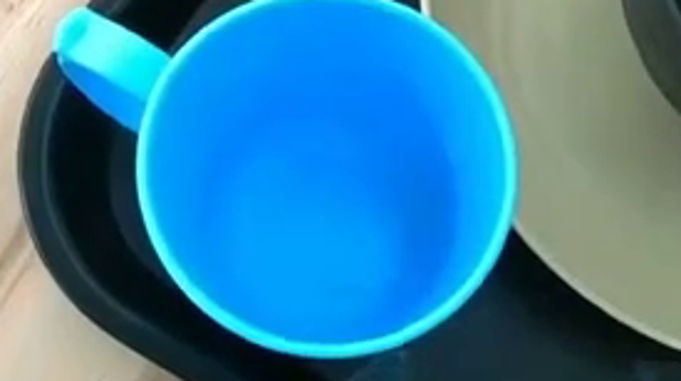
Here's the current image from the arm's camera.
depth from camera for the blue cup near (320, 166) 278 mm
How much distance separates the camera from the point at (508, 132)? 193 mm
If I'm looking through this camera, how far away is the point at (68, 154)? 275 mm
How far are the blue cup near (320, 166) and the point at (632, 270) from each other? 118 mm
